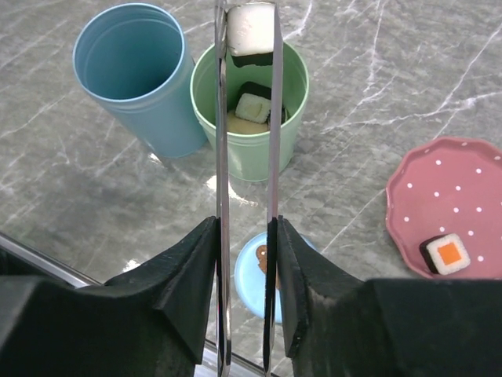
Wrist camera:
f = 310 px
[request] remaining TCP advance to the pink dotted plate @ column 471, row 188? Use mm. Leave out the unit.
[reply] 170
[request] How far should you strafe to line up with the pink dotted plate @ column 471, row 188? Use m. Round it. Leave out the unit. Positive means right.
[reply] +0.28
